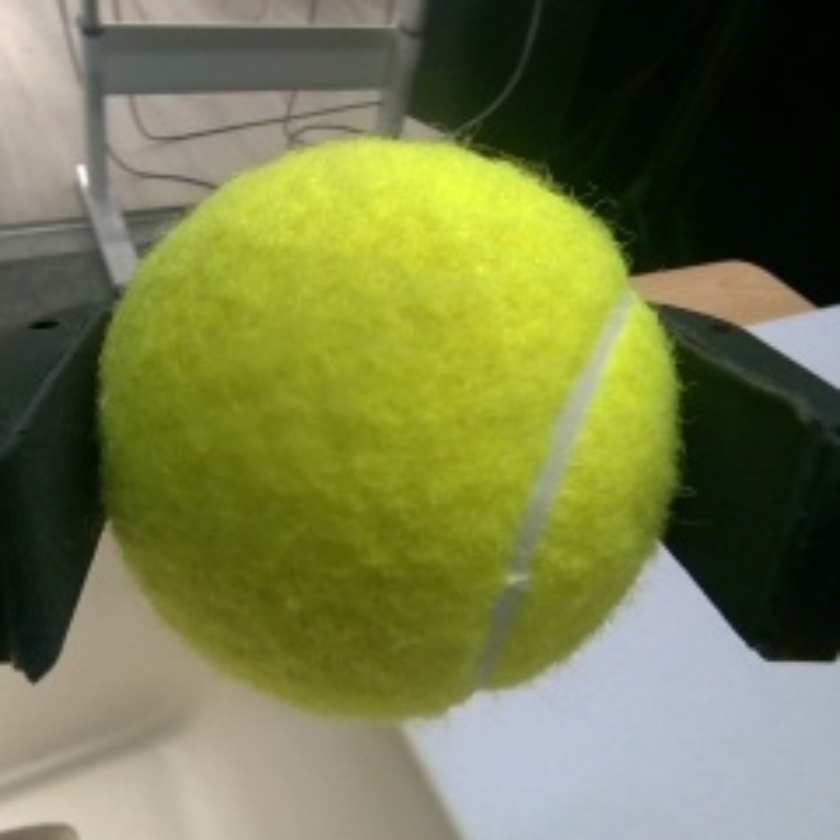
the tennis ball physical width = 6.7 cm
